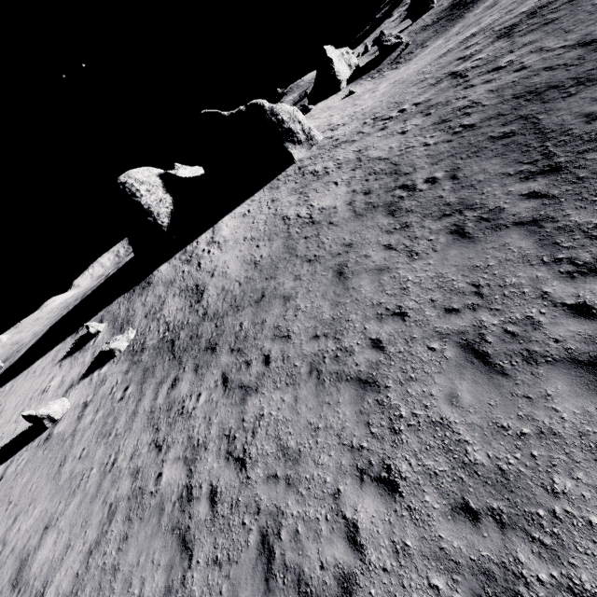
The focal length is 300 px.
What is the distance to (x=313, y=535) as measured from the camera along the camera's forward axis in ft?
18.7

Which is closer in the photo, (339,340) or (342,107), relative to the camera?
(339,340)

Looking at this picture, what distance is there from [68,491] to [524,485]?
14768 mm

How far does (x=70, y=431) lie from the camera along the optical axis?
47.4 ft

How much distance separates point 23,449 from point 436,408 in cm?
2015

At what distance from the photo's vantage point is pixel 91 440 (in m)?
13.1

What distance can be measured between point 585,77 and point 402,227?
25.1ft

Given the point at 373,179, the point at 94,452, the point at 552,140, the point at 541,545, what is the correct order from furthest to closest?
the point at 373,179 > the point at 94,452 > the point at 552,140 > the point at 541,545

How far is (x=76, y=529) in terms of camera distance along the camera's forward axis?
977cm

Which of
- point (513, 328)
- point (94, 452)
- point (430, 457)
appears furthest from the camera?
point (94, 452)

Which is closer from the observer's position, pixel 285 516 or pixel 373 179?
pixel 285 516

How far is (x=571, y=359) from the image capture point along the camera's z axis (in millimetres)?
5086

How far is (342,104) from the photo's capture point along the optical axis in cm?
4381

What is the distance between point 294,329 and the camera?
1063 cm

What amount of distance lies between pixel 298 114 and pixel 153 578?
30.0 m

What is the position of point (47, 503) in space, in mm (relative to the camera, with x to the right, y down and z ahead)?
(-9764, 7953, 11594)

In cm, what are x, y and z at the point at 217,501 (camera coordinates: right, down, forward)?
(-204, 513, 755)

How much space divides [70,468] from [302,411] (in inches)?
448

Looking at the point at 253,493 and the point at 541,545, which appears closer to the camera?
the point at 541,545

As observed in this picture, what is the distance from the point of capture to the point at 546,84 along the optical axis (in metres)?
11.3

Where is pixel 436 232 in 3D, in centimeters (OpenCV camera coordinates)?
(440, -210, 954)

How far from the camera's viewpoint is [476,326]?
259 inches

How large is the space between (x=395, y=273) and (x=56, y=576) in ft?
44.7
